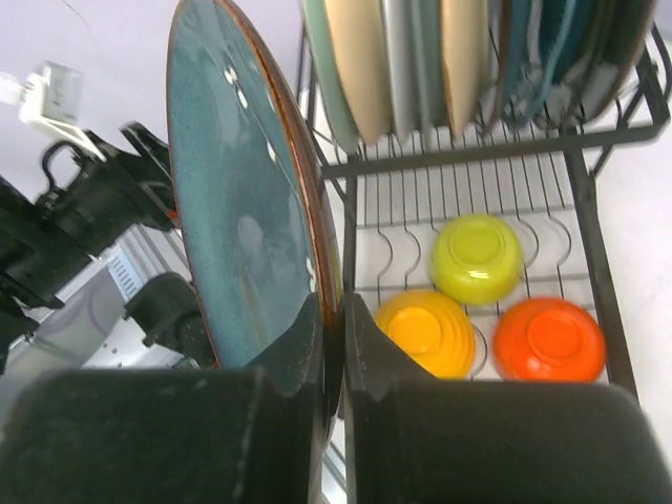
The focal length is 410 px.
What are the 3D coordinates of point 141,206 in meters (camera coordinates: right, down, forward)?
(-0.166, -0.043, 0.345)

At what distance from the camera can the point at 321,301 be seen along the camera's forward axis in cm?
11.9

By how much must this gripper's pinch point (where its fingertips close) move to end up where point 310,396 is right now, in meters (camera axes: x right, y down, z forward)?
(-0.003, 0.004, -0.085)

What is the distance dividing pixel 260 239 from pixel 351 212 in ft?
1.17

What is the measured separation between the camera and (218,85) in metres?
0.18

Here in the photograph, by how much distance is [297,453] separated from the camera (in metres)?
0.06

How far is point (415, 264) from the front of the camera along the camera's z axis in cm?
53.7

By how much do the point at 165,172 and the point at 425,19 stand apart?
22.9cm

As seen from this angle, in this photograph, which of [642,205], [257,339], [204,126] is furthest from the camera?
[642,205]

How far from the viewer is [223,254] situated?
25.0cm

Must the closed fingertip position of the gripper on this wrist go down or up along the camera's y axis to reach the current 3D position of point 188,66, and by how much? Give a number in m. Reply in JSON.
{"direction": "up", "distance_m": 0.111}

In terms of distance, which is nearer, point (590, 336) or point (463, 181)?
point (590, 336)

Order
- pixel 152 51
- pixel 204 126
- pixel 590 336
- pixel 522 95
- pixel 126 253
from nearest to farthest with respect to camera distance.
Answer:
pixel 204 126 < pixel 522 95 < pixel 590 336 < pixel 152 51 < pixel 126 253

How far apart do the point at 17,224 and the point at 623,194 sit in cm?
62.7

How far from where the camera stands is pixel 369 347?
0.10m

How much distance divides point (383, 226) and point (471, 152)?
0.874 feet

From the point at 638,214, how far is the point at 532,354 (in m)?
0.25

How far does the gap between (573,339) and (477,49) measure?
0.948 feet

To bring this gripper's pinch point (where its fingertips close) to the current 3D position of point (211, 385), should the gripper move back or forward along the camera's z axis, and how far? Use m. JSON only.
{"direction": "back", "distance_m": 0.116}

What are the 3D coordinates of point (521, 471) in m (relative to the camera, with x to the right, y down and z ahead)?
(0.013, 0.016, 0.029)

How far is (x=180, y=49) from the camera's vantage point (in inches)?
7.72

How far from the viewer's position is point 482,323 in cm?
48.0

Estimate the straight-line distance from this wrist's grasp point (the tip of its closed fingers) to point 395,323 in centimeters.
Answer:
31.2

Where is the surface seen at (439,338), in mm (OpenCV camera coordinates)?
(109, 87, 436)

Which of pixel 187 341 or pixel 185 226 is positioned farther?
pixel 187 341

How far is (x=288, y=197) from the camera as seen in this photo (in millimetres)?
173

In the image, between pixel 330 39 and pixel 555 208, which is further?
pixel 555 208
